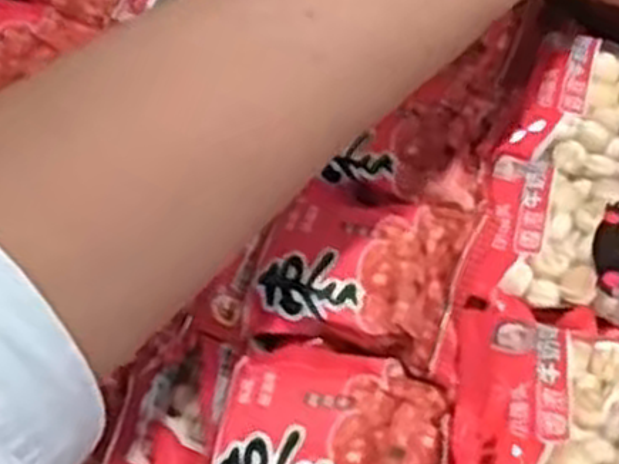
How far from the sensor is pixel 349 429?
0.389 metres

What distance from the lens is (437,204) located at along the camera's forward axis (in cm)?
43.3

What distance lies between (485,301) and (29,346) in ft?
0.688

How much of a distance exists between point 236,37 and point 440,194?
168mm

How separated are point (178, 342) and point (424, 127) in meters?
0.132

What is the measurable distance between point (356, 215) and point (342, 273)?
0.082 feet

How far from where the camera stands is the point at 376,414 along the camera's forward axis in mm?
390

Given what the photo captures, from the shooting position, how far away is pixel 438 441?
39.0 centimetres

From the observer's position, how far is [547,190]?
45.0cm

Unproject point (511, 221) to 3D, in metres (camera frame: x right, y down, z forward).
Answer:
(0.082, -0.004, 0.445)

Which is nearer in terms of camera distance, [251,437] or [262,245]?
[251,437]

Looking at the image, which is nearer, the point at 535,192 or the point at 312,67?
the point at 312,67

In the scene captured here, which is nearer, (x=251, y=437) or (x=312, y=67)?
(x=312, y=67)

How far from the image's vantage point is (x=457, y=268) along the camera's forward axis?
422mm

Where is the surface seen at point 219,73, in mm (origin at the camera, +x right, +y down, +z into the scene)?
(-23, -40, 281)

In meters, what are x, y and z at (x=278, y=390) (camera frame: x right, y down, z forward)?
(-0.011, 0.056, 0.399)

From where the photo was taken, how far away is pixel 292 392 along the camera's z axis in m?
0.398

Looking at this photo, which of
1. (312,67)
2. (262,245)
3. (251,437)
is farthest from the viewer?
(262,245)

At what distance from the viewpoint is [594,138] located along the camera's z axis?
473mm

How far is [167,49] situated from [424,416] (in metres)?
0.173

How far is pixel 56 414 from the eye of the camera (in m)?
0.275

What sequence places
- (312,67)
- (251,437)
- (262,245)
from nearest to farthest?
(312,67) → (251,437) → (262,245)
